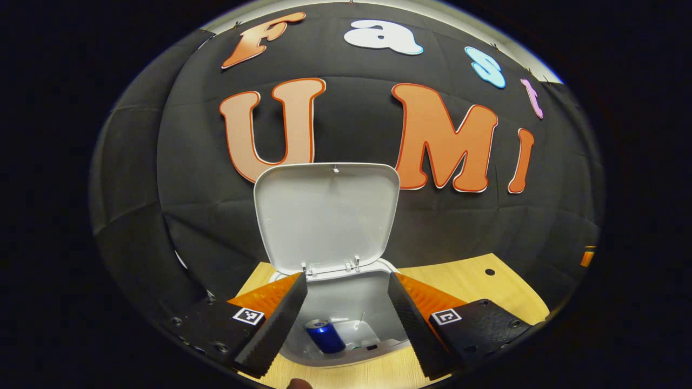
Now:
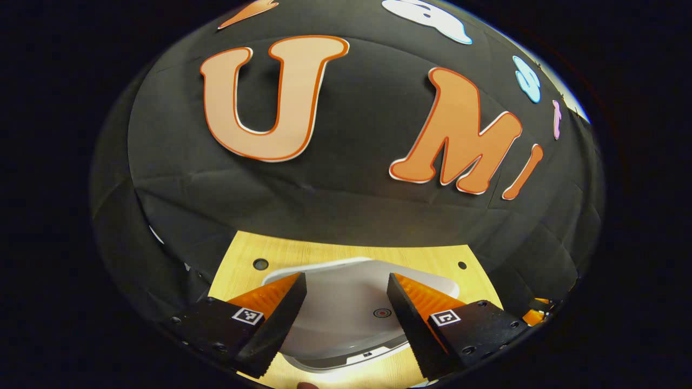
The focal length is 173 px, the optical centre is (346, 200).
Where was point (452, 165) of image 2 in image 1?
[441, 166]
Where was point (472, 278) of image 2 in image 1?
[504, 283]
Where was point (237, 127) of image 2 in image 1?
[256, 160]
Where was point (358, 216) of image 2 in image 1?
hidden
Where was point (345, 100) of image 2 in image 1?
[334, 128]
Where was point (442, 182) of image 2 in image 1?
[438, 186]
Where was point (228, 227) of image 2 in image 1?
[251, 259]
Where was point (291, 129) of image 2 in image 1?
[297, 157]
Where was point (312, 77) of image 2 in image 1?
[306, 113]
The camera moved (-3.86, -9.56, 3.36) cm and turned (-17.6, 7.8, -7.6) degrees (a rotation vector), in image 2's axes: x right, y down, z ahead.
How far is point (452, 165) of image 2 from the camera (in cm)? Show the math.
Match in image 1: (441, 166)
Lens distortion: too large to triangulate
Depth ≈ 35.6 cm
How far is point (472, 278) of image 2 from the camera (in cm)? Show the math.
Match in image 1: (504, 283)
Lens distortion: too large to triangulate
Depth ≈ 56.6 cm
